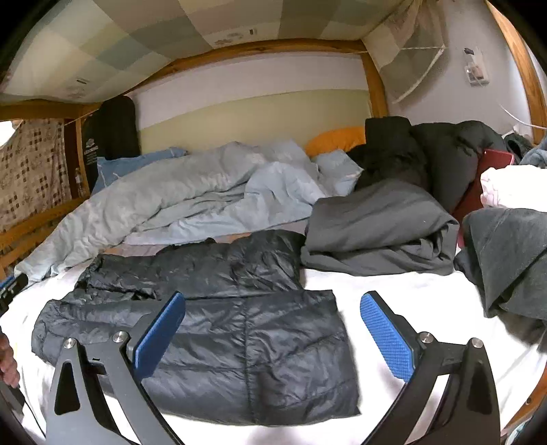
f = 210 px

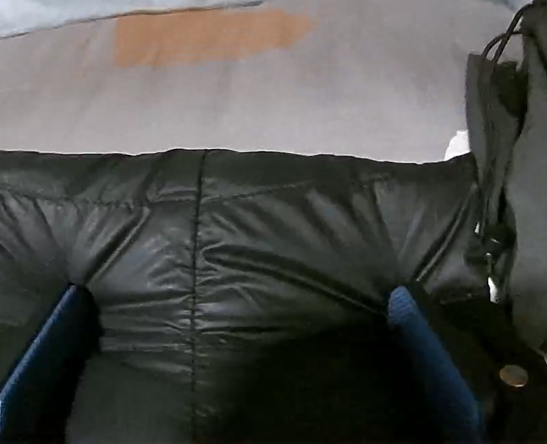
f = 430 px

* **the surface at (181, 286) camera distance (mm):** 110
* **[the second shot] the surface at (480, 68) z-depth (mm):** 175
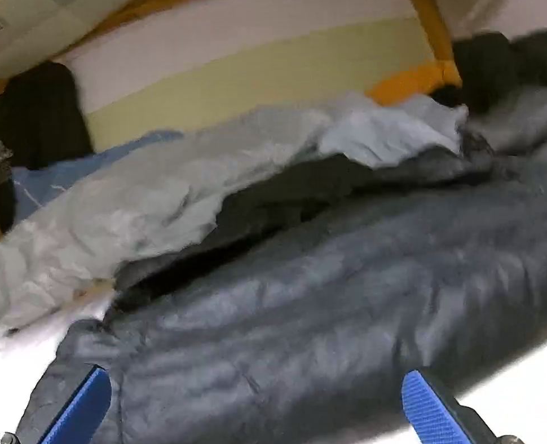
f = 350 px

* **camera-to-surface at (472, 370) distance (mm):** 125
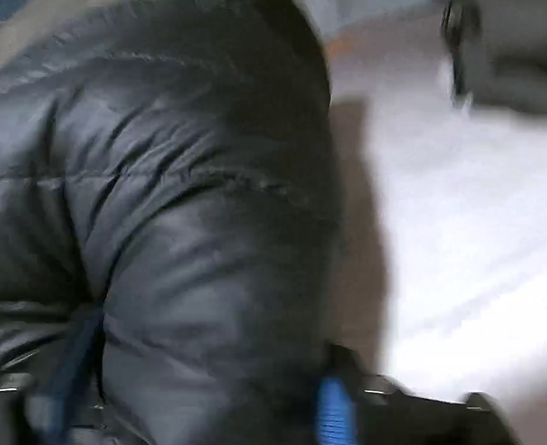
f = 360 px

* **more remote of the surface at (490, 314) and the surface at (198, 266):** surface at (490, 314)
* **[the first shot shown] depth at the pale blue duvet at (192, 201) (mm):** 757
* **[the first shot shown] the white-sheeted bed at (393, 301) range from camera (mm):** 235
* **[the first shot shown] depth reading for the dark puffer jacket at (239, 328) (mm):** 194
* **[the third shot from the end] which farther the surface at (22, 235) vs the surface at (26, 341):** surface at (22, 235)
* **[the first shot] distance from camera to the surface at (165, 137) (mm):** 1041
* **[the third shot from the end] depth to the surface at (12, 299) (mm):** 111
